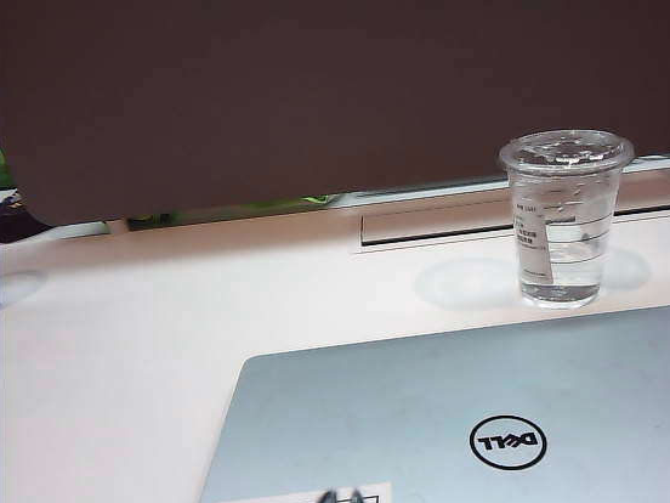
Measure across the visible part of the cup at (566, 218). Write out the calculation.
Real span ≈ 13.7 cm
Opposite edges: (566, 130), (566, 305)
Span in the image = 305 − 130 = 175 px
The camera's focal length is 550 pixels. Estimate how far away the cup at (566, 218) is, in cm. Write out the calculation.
Depth = focal length × real span / span in the image = 550 × 13.7 / 175 = 43.1 cm
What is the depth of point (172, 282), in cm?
56.9
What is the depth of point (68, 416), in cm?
38.6
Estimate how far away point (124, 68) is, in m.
0.608
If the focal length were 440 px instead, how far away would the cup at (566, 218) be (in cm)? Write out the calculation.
Depth = focal length × real span / span in the image = 440 × 13.7 / 175 = 34.4 cm
